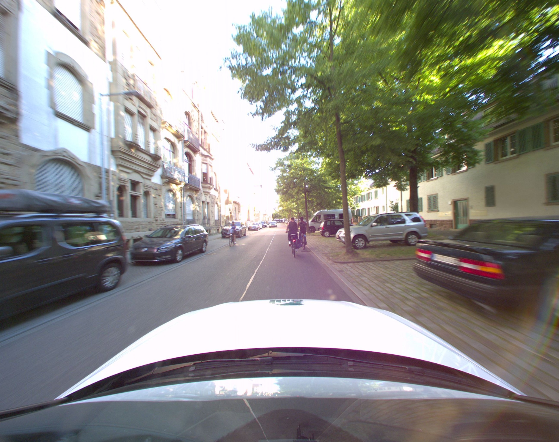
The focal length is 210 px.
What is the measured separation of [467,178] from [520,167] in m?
3.38

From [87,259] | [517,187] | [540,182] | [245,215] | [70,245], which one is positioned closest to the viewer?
[70,245]

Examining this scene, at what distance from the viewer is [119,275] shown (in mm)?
5389

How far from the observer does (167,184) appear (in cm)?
1477

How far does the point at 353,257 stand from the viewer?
768 cm

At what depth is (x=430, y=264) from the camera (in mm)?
3784

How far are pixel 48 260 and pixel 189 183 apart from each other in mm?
16770

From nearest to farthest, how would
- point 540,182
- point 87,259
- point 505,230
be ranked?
point 505,230
point 87,259
point 540,182

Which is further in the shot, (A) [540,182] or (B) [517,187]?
(B) [517,187]

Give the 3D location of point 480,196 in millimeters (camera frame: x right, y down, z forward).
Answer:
(13436, -1574, 14279)

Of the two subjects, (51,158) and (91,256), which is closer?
(91,256)

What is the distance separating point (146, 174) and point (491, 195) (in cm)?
2148

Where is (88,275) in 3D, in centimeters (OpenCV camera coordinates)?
(-422, 120, 452)

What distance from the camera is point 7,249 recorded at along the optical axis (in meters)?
3.14

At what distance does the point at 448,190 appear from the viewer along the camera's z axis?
1697 centimetres

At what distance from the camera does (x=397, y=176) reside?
58.3ft

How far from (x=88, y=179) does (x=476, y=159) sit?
19.2 metres

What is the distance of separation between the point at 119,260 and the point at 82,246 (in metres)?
1.08

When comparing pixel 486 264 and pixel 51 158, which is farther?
pixel 51 158

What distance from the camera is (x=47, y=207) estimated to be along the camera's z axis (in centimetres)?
396

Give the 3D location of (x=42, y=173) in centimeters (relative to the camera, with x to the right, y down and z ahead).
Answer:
(-826, -156, 716)

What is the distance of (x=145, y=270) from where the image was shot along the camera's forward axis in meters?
7.15

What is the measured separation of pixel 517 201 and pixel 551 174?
6.63ft
